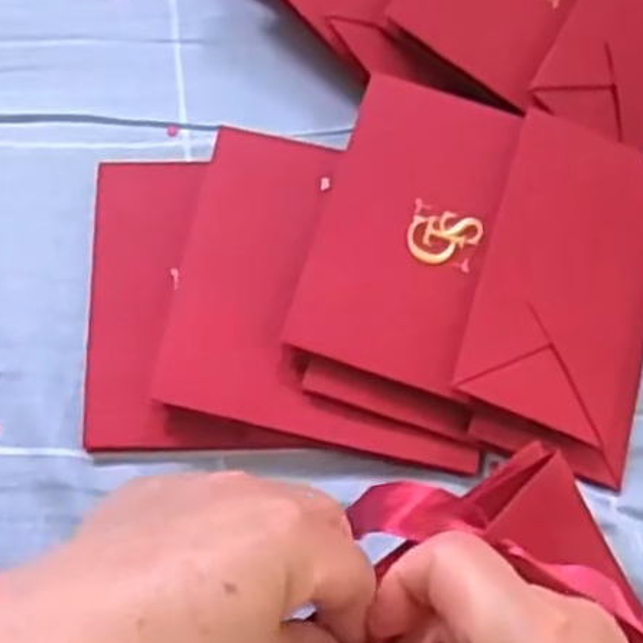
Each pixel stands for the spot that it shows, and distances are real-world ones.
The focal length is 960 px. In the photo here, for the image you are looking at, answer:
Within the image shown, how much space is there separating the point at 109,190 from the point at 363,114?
4.83 inches

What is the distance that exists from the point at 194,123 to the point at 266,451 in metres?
0.17

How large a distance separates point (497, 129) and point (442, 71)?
0.04 m

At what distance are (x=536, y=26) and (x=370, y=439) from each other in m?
0.21

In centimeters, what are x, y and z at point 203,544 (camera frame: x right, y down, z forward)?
(-3.3, 6.1, 26.0)

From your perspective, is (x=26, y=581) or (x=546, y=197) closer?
(x=26, y=581)

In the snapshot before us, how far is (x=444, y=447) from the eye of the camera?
403 millimetres

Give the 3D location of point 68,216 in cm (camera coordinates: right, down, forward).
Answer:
(-11.8, -4.9, 44.6)

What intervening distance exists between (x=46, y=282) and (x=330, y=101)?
0.539 ft

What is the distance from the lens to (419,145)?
440 mm

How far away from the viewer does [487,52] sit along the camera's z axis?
458mm

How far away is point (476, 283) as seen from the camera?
1.363 feet

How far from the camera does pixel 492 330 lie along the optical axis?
40.6 cm

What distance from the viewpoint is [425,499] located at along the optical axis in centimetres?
33.4

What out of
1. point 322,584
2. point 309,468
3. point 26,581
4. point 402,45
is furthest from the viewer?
point 402,45

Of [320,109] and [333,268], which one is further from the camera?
[320,109]

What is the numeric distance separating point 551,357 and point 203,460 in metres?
0.15

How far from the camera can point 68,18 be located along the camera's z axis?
50.1 cm

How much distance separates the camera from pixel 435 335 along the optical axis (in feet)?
1.33

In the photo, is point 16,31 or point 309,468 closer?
point 309,468

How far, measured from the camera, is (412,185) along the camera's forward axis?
434 mm

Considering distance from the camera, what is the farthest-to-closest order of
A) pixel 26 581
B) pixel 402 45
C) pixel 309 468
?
pixel 402 45 > pixel 309 468 > pixel 26 581

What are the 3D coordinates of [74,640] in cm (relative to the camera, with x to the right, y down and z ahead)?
(-6.2, 8.0, 23.3)
